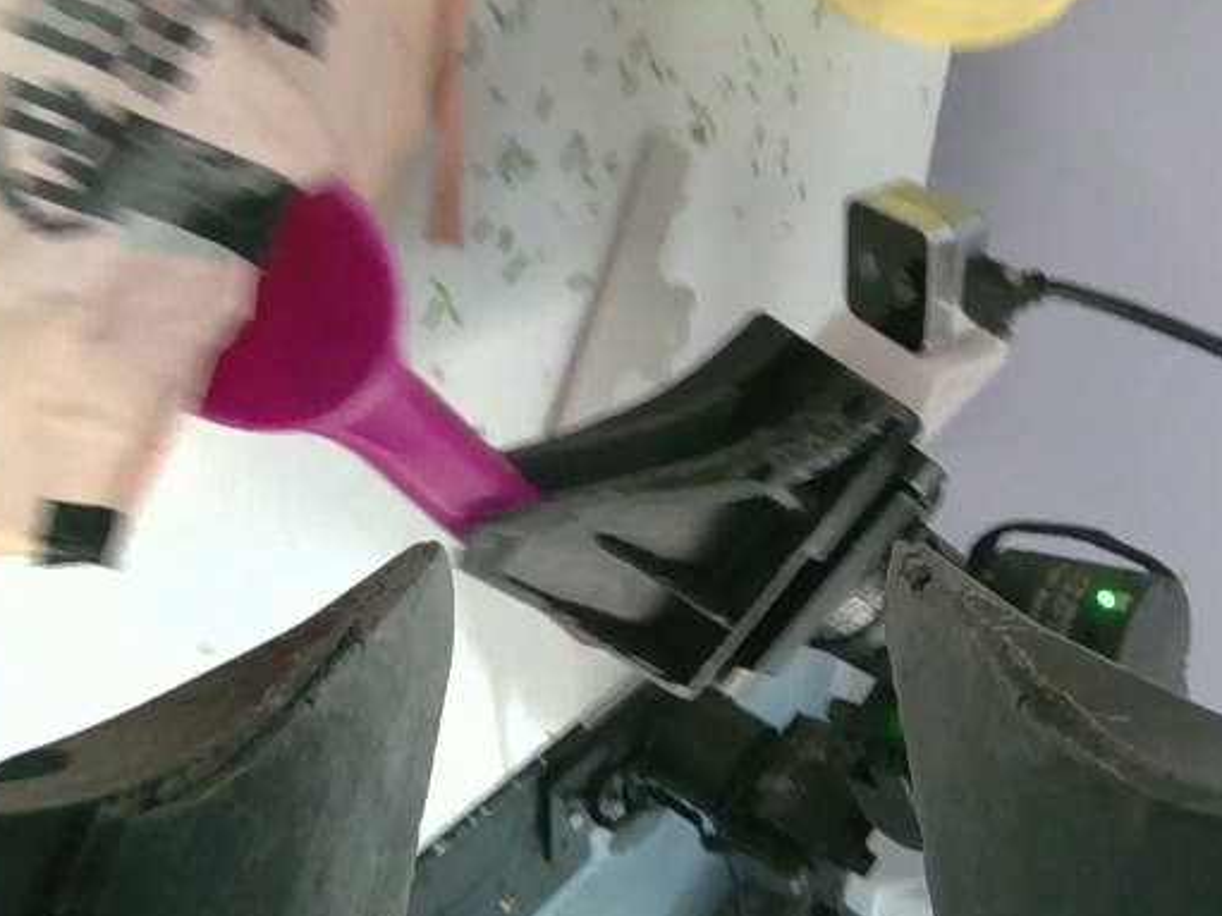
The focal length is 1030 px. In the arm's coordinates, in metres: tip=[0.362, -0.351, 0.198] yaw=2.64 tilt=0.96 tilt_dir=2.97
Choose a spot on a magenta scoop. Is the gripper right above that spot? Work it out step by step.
Magenta scoop: at (312, 374)
Going straight down, the gripper lands at: (202, 330)
Gap right in the image ≈ 0.013 m
Gap up in the image ≈ -0.012 m
Image right, in the arm's axes = (cos(yaw), sin(yaw)) = (cos(2.64), sin(2.64)) = (-0.877, 0.481)
Image up, in the arm's axes = (-sin(yaw), cos(yaw)) = (-0.481, -0.877)
Move = gap right × image right + gap up × image up = 0.013 × (-0.877, 0.481) + (-0.012) × (-0.481, -0.877) = (-0.006, 0.017) m
Target = tip + move = (0.362, -0.351) + (-0.006, 0.017) = (0.356, -0.334) m
Distance to move = √((-0.006)² + 0.017²) = 0.018 m
Lined up (within 0.02 m)? 0.018 < 0.02, so yes
